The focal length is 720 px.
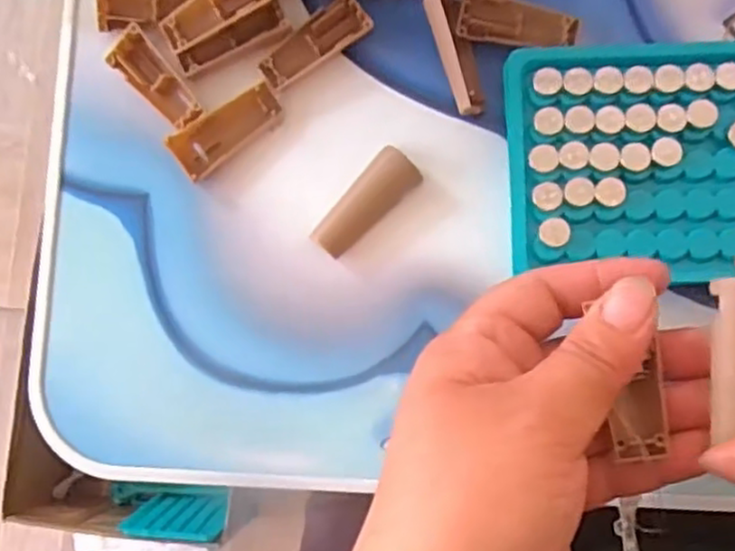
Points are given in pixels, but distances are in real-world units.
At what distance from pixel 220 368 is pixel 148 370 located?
3.0cm

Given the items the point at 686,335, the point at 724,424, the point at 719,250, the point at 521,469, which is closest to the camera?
the point at 521,469

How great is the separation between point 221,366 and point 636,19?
225 millimetres

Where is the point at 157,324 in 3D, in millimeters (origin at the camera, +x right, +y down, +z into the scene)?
(-87, 21, 299)

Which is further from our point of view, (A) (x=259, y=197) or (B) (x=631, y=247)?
(A) (x=259, y=197)

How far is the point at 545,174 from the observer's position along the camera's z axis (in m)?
0.28

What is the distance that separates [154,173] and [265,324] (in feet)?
0.26

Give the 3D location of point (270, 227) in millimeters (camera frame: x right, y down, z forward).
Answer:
(-41, -20, 302)

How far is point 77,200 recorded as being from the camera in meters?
0.31

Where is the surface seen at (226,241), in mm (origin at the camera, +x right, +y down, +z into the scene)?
(-59, -14, 303)

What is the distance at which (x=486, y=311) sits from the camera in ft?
0.73

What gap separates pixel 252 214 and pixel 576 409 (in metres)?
0.17

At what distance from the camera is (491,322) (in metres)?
0.22

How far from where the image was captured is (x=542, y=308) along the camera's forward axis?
22.9 centimetres

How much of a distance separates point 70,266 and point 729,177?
26.6cm

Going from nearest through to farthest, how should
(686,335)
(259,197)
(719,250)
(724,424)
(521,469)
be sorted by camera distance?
(521,469)
(724,424)
(686,335)
(719,250)
(259,197)

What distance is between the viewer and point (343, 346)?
0.29m

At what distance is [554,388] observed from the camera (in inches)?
7.60

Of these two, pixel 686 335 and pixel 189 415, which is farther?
pixel 189 415

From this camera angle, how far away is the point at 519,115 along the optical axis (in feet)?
0.94

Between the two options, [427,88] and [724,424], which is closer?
[724,424]

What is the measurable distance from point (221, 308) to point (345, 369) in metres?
0.06

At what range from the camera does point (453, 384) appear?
20.2 cm
